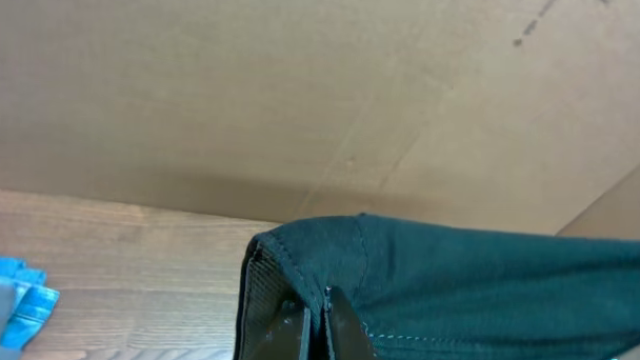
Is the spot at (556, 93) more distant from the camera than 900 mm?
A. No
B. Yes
A. No

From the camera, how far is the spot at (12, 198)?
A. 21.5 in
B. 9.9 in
A. 21.5 in

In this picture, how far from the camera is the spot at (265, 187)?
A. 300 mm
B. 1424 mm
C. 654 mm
C. 654 mm

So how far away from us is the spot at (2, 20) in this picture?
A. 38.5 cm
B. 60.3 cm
A. 38.5 cm

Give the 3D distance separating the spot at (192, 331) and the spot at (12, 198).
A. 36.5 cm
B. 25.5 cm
A. 36.5 cm

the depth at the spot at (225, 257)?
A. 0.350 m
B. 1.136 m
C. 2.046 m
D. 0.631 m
D. 0.631 m

